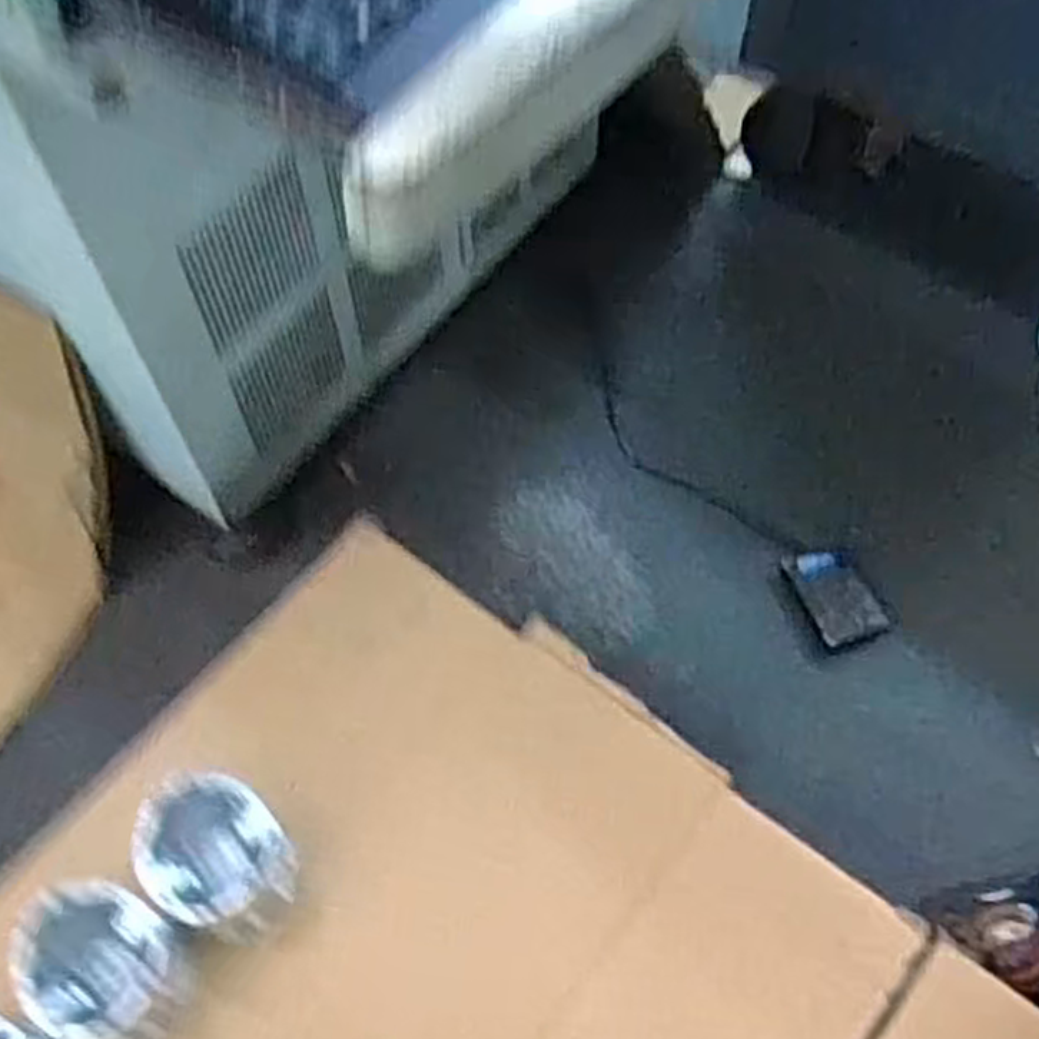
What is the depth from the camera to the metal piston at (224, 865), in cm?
75.9
